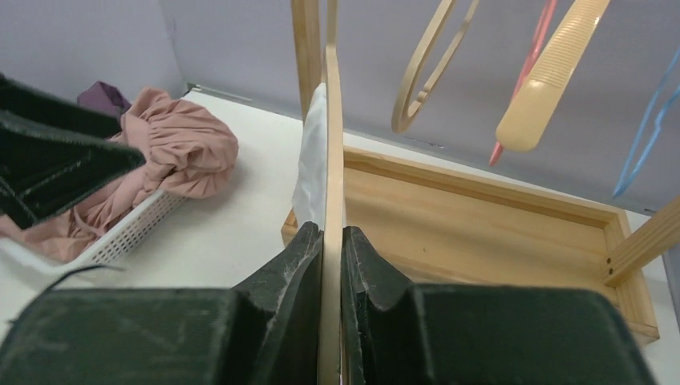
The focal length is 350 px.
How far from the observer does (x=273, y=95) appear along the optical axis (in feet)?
2.901

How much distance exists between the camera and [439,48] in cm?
63.0

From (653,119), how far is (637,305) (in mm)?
315

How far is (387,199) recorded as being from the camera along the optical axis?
687 mm

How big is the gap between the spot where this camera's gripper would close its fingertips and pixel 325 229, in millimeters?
27

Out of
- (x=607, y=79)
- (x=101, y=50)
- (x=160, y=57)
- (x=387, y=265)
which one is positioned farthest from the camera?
(x=160, y=57)

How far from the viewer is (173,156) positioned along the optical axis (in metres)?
0.564

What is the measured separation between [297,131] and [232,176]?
0.640 feet

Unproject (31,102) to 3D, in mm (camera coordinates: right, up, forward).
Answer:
(-232, 67, 260)

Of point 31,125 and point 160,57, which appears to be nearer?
point 31,125

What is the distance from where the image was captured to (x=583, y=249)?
2.011ft

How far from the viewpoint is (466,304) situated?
0.033 meters

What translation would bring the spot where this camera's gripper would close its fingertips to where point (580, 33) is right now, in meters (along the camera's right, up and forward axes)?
(0.151, 0.115, 0.060)

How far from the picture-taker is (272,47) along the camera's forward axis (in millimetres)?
778

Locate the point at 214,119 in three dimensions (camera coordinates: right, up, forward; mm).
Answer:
(-232, 135, 653)

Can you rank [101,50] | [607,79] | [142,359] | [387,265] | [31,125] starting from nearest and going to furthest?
[142,359] < [387,265] < [31,125] < [607,79] < [101,50]

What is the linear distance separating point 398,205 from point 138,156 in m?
0.498

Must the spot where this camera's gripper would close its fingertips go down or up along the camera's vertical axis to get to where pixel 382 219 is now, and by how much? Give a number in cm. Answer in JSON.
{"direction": "down", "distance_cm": 3.6}

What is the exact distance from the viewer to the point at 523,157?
0.732 meters

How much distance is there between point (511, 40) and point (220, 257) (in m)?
0.624

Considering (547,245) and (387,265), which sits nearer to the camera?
(387,265)

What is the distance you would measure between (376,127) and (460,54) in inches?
10.09

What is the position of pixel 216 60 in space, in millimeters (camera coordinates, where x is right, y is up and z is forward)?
(-309, 331, 877)

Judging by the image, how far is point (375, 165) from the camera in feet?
2.349

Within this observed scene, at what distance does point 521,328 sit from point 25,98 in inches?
13.68

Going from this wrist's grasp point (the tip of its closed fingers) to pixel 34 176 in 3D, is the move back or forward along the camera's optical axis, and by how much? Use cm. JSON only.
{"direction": "forward", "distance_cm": 6.6}
